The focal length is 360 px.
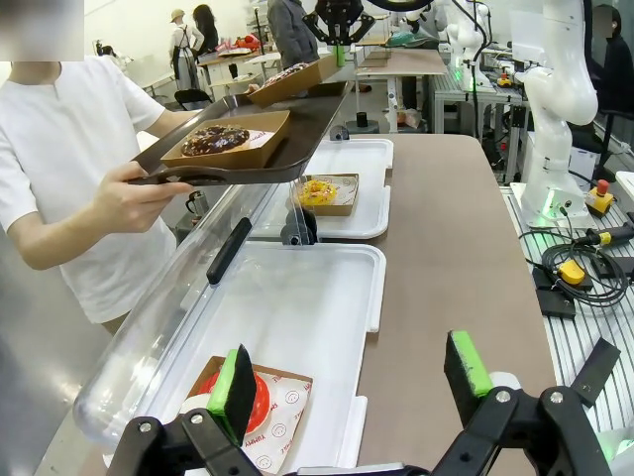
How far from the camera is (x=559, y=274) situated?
26.18 inches

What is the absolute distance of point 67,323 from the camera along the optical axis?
1814mm

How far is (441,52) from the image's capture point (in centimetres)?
269.8

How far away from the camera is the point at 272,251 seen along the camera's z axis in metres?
0.639

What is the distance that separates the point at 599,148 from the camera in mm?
1690

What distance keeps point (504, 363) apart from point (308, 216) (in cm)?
39.6

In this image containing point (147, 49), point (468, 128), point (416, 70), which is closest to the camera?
point (416, 70)

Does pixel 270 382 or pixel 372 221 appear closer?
pixel 270 382

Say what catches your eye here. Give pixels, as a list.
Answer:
- red donut (260, 401)

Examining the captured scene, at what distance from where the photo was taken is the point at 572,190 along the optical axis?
79.4 cm

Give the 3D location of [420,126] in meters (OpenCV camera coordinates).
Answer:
(0.768, -0.852, 2.460)

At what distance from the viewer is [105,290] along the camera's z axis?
2.190 ft

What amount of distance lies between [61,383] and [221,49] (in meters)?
3.984

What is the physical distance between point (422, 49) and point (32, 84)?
9.915 feet

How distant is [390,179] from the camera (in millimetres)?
830

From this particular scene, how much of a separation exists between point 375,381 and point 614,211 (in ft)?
3.182

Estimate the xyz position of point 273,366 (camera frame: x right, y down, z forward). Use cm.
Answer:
(-5.6, 16.4, 45.7)

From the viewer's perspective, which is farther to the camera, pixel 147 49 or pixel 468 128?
pixel 147 49
